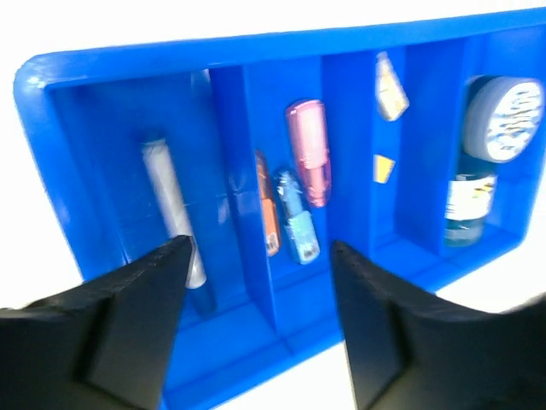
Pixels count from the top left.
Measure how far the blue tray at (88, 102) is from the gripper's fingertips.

approx 12.5 cm

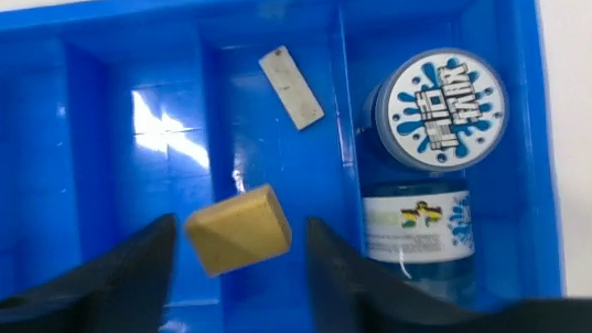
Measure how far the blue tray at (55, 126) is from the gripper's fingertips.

approx 22.2 cm

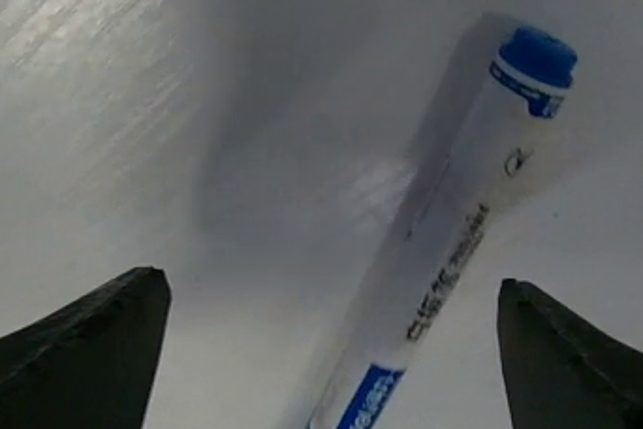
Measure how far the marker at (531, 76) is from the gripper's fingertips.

approx 5.8 cm

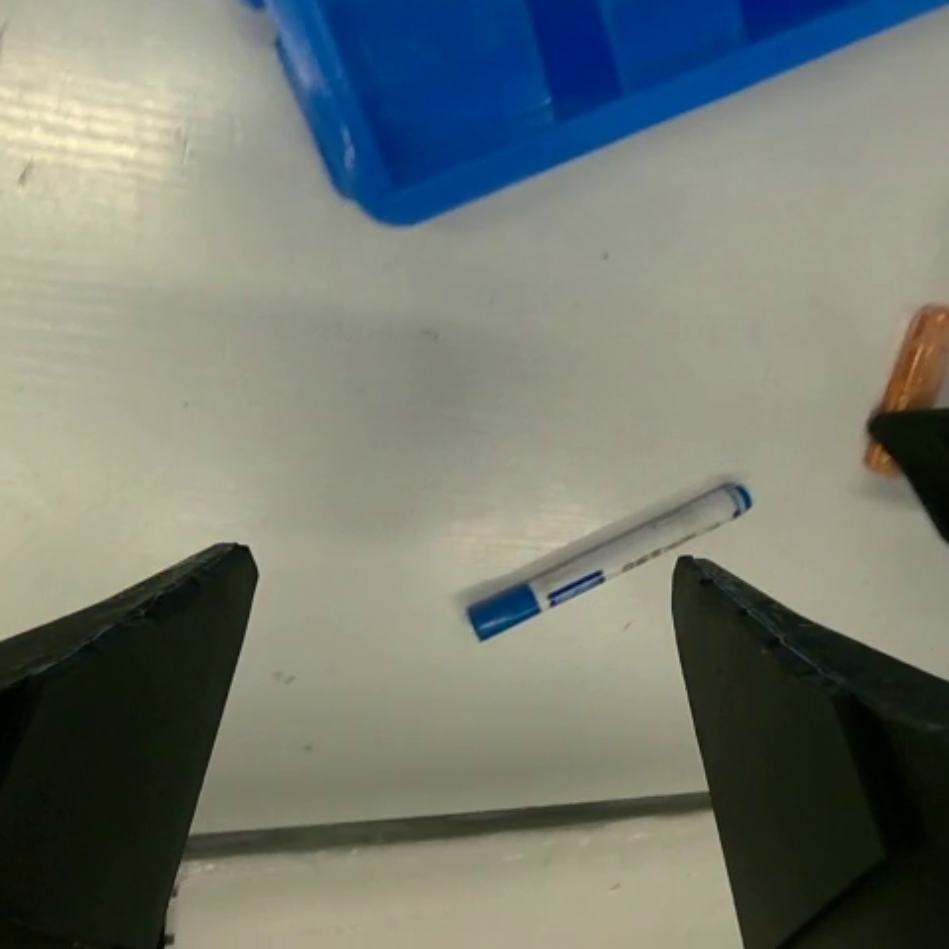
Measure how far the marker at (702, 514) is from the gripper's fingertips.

approx 23.8 cm

